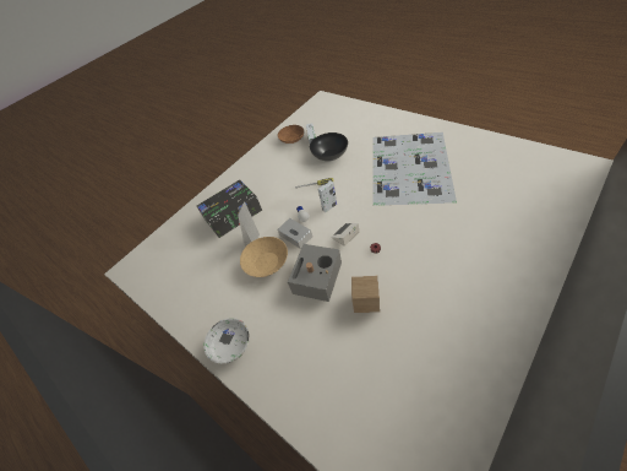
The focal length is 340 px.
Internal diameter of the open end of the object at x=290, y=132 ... 3.5 inches
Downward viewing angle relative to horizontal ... 50°
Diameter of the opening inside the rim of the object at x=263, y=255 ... 4.6 inches
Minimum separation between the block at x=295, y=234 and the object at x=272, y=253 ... 0.8 inches
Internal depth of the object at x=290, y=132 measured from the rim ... 0.9 inches
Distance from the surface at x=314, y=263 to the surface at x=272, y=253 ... 5.7 inches
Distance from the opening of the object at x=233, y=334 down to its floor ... 0.9 inches
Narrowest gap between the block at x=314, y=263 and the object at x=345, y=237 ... 1.9 inches
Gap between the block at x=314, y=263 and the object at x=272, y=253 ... 1.3 inches
